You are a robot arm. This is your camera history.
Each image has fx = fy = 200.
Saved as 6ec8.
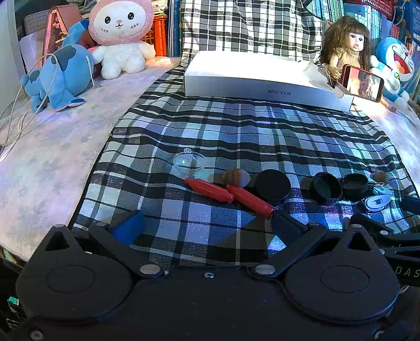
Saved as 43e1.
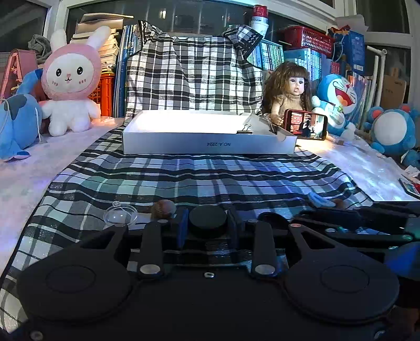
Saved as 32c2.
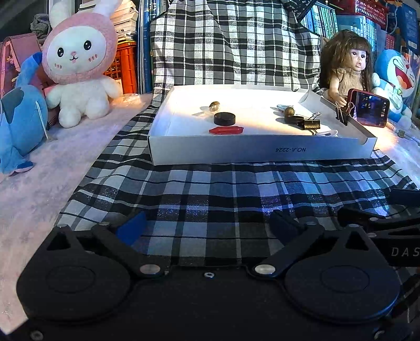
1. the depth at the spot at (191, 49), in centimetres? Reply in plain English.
37.2 centimeters or so.
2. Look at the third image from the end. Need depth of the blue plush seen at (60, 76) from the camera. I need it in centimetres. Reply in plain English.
Maybe 28.4 centimeters.
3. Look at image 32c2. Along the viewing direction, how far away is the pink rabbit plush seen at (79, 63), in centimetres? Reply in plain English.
Its depth is about 27.0 centimeters.
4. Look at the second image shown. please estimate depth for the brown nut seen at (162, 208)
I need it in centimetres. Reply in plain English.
The brown nut seen at (162, 208) sits about 17.2 centimeters away.
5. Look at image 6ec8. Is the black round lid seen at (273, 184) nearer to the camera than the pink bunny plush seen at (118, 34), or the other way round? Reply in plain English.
The black round lid is closer.
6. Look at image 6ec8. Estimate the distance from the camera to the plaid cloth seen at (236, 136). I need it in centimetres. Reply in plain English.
The plaid cloth seen at (236, 136) sits about 23.1 centimeters away.
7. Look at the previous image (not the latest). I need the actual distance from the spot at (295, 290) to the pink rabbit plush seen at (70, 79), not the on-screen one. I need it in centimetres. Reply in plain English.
Close to 51.7 centimeters.
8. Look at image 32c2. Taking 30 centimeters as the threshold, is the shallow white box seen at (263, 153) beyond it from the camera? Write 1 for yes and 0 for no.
0
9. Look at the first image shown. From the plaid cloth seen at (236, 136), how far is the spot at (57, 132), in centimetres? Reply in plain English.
My estimate is 28.2 centimeters.
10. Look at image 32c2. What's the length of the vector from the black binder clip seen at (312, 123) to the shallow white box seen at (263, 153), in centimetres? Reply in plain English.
It comes to 13.5 centimeters.
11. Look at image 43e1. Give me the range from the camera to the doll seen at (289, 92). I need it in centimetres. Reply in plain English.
The camera is 53.9 centimeters from the doll seen at (289, 92).
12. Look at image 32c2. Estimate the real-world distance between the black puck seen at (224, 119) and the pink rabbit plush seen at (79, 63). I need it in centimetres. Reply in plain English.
Around 29.3 centimeters.
